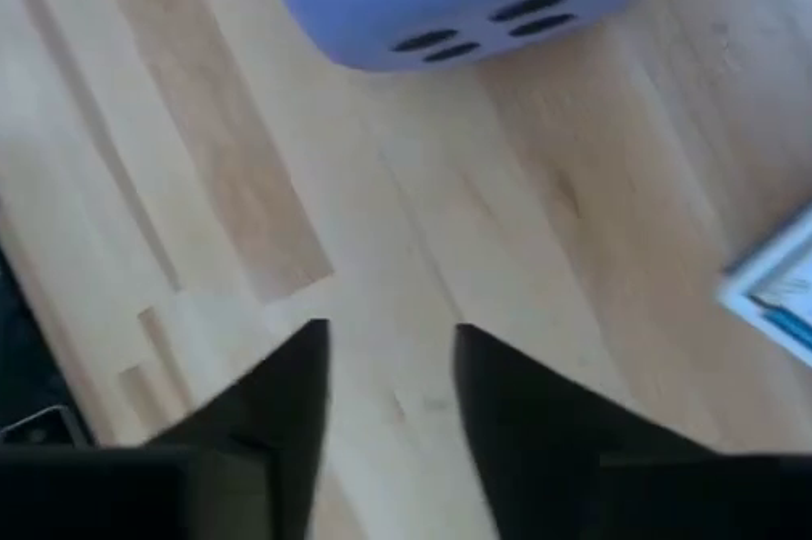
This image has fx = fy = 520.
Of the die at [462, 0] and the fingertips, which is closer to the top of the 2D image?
The die at [462, 0] is closer to the top edge than the fingertips.
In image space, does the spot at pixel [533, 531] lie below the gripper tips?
Yes.
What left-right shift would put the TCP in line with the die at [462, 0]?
Lining my fingers up with the die at [462, 0] takes a sideways move of 0.5in right.
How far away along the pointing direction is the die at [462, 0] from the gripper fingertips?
The forward distance from the fingertips along the approach axis to the die at [462, 0] is 0.8in.
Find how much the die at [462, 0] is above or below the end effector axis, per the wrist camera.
In the gripper's own frame, the die at [462, 0]'s up/down displacement from the approach line is 2.6in up.
